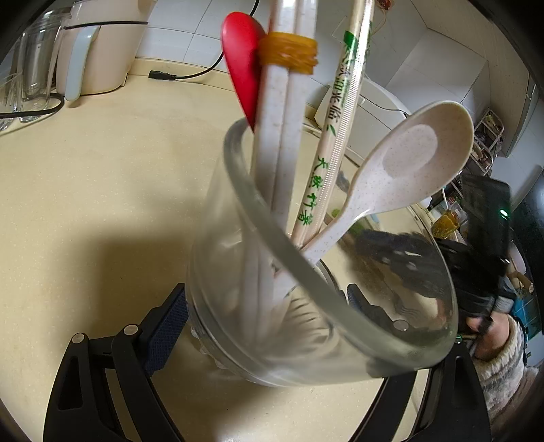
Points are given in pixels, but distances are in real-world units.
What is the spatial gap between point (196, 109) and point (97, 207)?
24.8 centimetres

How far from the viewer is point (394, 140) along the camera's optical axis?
2.41 inches

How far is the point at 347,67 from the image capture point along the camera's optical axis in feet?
0.189

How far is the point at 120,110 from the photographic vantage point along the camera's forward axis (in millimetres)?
204

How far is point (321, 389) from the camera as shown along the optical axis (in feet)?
0.366

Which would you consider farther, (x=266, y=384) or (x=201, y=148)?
(x=201, y=148)

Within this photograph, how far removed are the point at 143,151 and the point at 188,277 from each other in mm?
148

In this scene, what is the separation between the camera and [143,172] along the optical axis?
0.163 meters

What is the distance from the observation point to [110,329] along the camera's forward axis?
84 mm

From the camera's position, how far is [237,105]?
1.236 feet

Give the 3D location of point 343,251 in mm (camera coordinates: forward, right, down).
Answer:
(219, 85, 22)

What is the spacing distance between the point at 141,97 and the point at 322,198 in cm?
35.5

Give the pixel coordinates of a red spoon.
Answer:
(243,68)

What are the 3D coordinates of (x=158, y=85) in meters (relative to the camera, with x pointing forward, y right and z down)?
(0.302, -0.215, -0.291)

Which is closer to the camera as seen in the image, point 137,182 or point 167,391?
point 167,391

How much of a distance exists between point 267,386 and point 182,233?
0.121m

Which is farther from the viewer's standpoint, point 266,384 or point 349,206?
point 266,384

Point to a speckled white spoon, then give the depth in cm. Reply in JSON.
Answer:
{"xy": [414, 160], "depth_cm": 6.4}

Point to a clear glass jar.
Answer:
[305, 323]

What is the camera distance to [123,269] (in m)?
0.109
